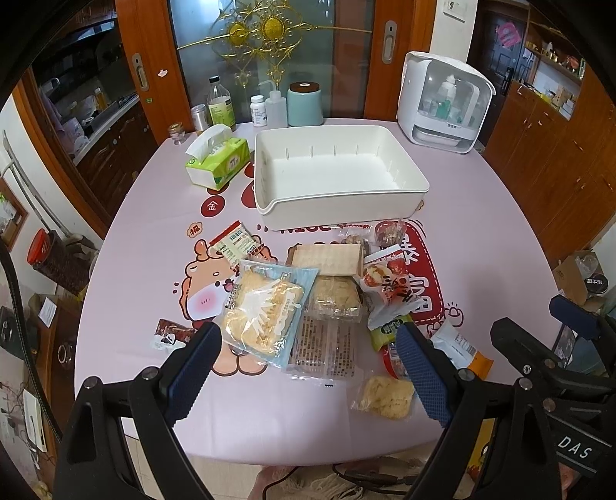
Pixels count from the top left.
In this photo, of the point at (x=304, y=351) and the pink tabletop at (x=481, y=250), the one closer to the camera is the point at (x=304, y=351).
For the point at (x=235, y=457) versus the empty white rectangular plastic bin at (x=339, y=208), the deeper object is the empty white rectangular plastic bin at (x=339, y=208).
The distance of the empty white rectangular plastic bin at (x=339, y=208) from the pink tabletop at (x=481, y=250) is about thirty-two centimetres.
Along the camera's viewing axis, the point at (x=404, y=313) is thirty-one centimetres out.
The point at (x=465, y=339) appears at a camera distance of twenty-nine centimetres.
The point at (x=226, y=446) appears at a camera distance of twenty-four centimetres.
Seen from the camera, the point at (x=300, y=341) lies at a depth of twenty-eight centimetres.
The estimated depth of the point at (x=239, y=294) from the camera is thirty-two centimetres.
